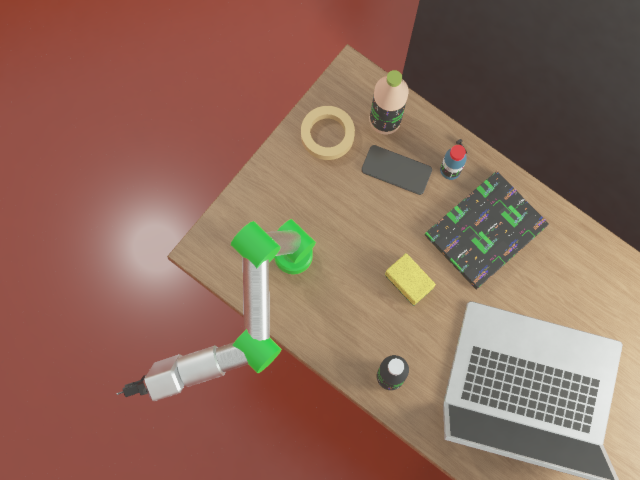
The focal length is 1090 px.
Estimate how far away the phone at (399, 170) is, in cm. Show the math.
True span ~ 13.8 cm
Opposite edges: (366, 158), (427, 181)
Span in pixels = sqrt((427 - 366)**2 + (181 - 158)**2) = 65 px
Distance from the camera = focal length * true span / span in pixels = 1090 * 13.8 / 65 = 231.4 cm
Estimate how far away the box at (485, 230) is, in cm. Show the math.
True span ~ 21.1 cm
Opposite edges: (450, 262), (522, 197)
Span in pixels = sqrt((522 - 450)**2 + (262 - 197)**2) = 97 px
Distance from the camera = focal length * true span / span in pixels = 1090 * 21.1 / 97 = 237.1 cm
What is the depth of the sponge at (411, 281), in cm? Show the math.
True span ~ 9.0 cm
Opposite edges: (395, 263), (425, 295)
Span in pixels = sqrt((425 - 395)**2 + (295 - 263)**2) = 44 px
Distance from the camera = focal length * true span / span in pixels = 1090 * 9.0 / 44 = 223.0 cm
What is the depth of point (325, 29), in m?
3.454
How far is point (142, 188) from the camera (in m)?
3.291
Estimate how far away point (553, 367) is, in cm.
220.3
